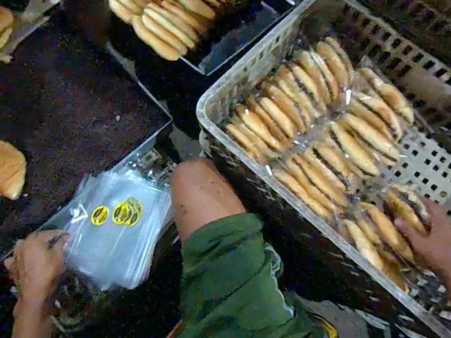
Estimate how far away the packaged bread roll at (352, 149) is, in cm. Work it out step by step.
Opposite edges: (331, 126), (378, 175)
Physical size ≈ 14.1 cm
Apparent size = √((378 - 331)² + (175 - 126)²) = 68 px
Focal length ≈ 280 px
Depth = focal length × physical size / apparent size = 280 × 14.1 / 68 = 58.1 cm
